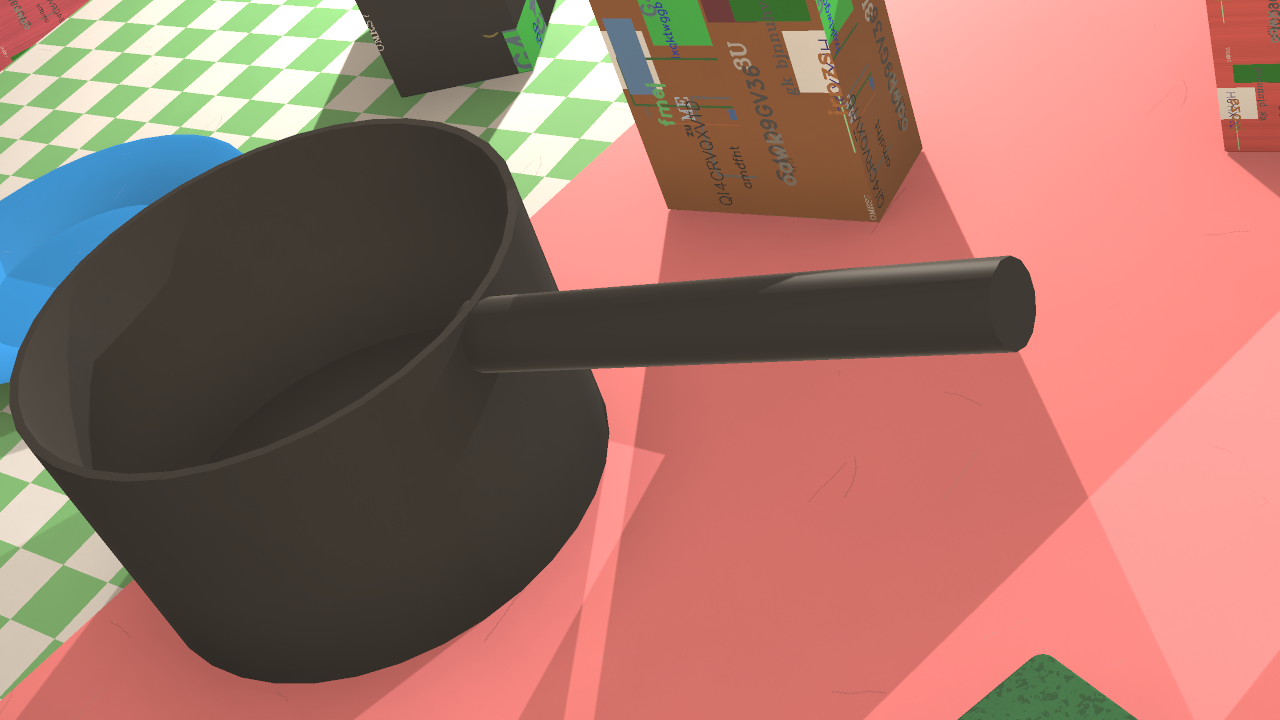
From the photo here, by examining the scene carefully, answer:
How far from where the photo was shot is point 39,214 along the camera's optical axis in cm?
81.5

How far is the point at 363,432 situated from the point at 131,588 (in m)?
0.17

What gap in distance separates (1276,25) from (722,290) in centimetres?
23.1

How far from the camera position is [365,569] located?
1.674 feet

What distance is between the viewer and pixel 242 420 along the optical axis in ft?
2.13

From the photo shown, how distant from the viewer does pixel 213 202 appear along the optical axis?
612 mm

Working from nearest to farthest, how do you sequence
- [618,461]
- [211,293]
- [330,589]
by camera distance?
[330,589]
[618,461]
[211,293]

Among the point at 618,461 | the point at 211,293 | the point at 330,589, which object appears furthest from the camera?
the point at 211,293

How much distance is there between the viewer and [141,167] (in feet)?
2.67

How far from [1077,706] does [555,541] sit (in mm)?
193

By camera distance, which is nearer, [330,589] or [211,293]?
[330,589]

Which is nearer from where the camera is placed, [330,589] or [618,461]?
[330,589]

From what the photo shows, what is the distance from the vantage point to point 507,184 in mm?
540

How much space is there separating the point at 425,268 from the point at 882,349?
264 millimetres

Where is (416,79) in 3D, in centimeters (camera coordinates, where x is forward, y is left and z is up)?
(80.1, 10.3, 12.9)

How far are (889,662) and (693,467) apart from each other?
109 millimetres

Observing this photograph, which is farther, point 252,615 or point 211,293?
point 211,293

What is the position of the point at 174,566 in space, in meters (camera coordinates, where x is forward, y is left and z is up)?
(0.514, 0.137, -0.061)

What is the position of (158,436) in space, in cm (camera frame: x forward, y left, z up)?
(61.7, 17.0, -2.7)

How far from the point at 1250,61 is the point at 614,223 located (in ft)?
0.79

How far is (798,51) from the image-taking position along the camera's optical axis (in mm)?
586

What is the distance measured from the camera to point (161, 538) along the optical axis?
50.4 centimetres

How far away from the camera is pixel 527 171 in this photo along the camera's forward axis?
28.65 inches
